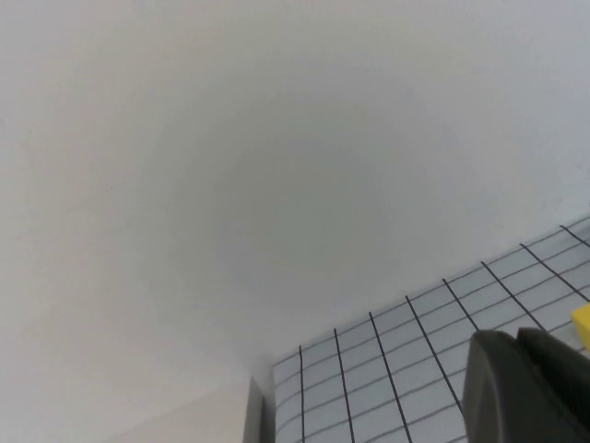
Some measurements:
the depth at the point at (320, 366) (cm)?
70.2 cm

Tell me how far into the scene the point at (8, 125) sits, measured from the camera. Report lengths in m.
0.639 m

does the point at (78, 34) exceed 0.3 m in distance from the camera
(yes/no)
yes

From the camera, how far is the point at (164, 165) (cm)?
65.8 cm

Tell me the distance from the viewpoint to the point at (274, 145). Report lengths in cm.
64.8 cm

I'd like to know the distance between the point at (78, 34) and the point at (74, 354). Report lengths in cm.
41.6 cm

